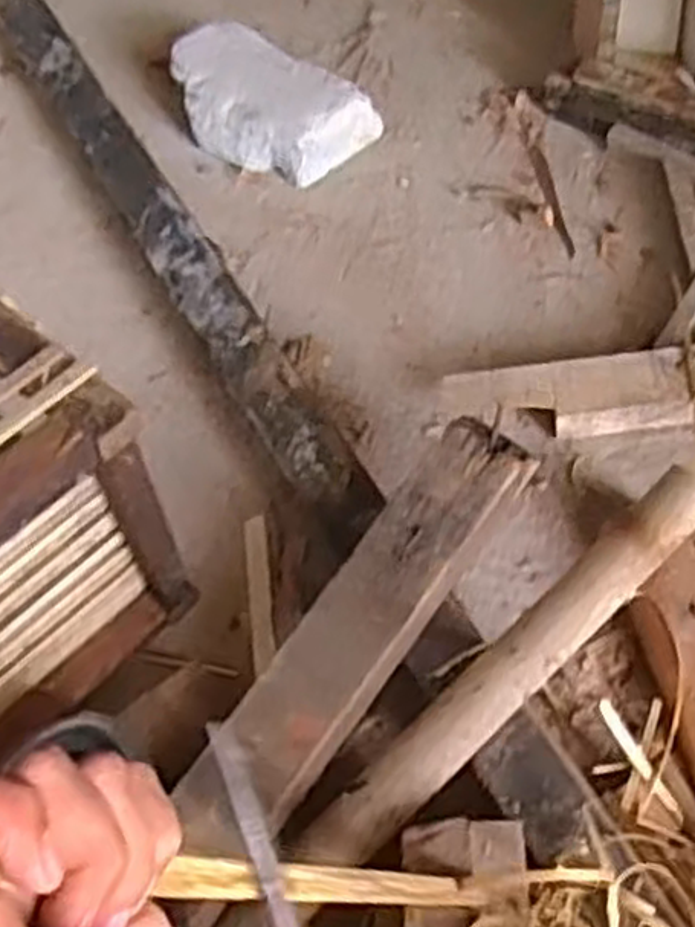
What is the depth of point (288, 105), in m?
1.050
